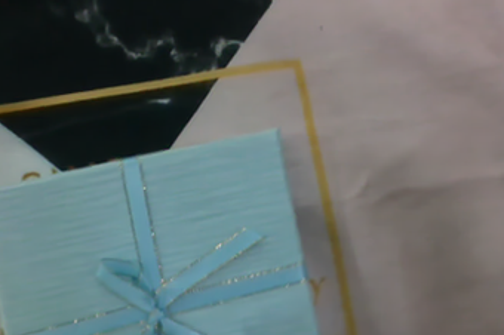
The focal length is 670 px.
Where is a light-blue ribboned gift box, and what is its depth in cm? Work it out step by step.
Location: (146, 251)
Endpoints: (0, 310), (301, 249)
Size in pixels = √((301 - 0)² + (310 - 249)²) = 307 px
Real size ≈ 15.5 cm
Depth = focal length × real size / size in pixels = 670 × 15.5 / 307 = 33.8 cm
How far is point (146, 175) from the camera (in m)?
0.340
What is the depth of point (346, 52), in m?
0.403
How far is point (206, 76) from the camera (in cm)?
39.9
